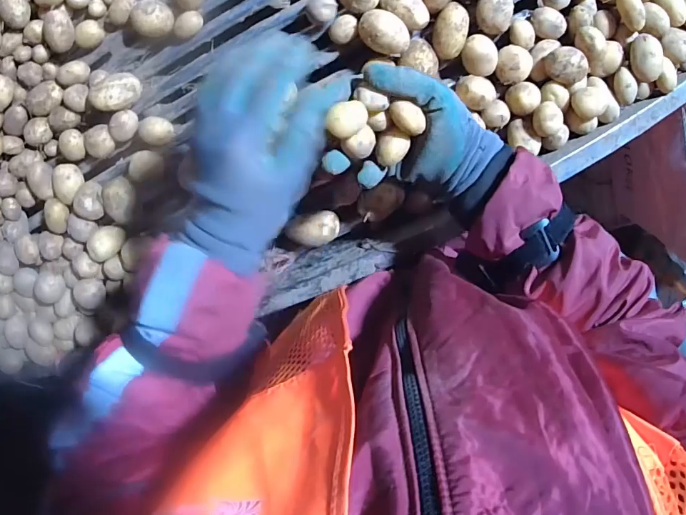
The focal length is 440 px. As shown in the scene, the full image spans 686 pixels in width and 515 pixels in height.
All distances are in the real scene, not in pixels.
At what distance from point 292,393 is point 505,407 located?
133 millimetres

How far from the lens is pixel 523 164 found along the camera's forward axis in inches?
13.55

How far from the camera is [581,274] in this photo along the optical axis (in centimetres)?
32.2

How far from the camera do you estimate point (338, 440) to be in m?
0.206

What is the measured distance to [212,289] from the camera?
0.980 ft

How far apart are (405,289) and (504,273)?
0.096m

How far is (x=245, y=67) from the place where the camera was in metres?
0.276

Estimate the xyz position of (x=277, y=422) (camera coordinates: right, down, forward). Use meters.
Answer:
(-0.033, 0.097, 0.243)

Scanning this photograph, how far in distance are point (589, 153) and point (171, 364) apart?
0.472 m

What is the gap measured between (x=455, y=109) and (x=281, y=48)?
0.487ft

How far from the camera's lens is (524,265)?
0.360 m

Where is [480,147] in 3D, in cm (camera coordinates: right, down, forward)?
(12.2, -8.8, 36.0)

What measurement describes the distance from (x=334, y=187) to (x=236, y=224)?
216mm

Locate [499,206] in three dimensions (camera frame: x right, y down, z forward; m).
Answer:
(0.133, -0.036, 0.349)

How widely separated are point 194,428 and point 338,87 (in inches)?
11.39

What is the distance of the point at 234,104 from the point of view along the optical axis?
0.277m

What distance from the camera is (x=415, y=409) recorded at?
20.4cm

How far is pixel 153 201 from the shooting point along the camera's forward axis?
20.01 inches
